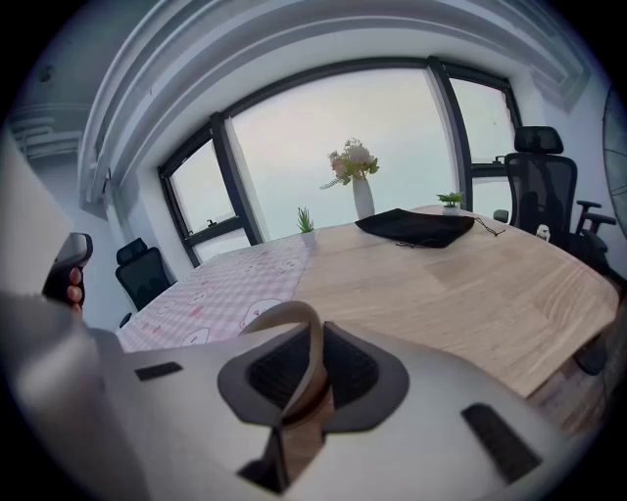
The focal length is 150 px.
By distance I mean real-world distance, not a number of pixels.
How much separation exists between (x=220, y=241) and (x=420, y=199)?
173.0 centimetres

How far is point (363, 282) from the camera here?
267mm

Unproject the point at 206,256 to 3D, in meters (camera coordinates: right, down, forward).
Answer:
(-1.208, 0.075, 1.378)

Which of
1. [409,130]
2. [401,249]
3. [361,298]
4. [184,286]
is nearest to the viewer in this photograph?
[361,298]

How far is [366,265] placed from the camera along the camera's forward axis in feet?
1.038

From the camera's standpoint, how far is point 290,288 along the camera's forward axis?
0.315 meters

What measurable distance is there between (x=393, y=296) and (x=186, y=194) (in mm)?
1826

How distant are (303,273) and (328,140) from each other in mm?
953

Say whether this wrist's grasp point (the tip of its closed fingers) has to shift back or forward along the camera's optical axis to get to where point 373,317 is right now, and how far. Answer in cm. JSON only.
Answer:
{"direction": "forward", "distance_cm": 8.3}

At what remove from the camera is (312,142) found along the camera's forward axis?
88.3 cm

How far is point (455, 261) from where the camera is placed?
227mm

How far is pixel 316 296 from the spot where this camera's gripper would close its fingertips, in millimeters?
165

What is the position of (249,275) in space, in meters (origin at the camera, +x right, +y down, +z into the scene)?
(-0.214, 0.080, 0.435)

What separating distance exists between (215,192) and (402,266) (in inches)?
57.67

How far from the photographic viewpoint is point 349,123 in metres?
0.797

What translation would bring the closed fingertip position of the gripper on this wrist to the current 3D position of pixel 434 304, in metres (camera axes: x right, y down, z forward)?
(0.171, 0.024, 0.062)

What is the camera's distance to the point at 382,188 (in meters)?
0.940

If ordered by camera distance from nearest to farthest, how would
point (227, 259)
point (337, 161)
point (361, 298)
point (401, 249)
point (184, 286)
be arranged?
1. point (361, 298)
2. point (401, 249)
3. point (337, 161)
4. point (184, 286)
5. point (227, 259)

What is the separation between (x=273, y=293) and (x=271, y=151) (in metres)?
1.059

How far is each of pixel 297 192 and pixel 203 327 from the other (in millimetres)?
995

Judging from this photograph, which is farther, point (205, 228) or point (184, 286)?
point (205, 228)

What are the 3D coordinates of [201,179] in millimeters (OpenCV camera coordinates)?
(-1057, -641, 1061)

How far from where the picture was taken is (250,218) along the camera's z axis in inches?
42.71

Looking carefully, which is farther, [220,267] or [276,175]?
[276,175]

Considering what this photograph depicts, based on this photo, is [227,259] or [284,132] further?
[284,132]

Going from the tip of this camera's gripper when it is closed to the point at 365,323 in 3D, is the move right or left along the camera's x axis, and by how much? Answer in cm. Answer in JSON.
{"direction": "right", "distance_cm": 7.3}

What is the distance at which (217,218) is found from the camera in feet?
3.986
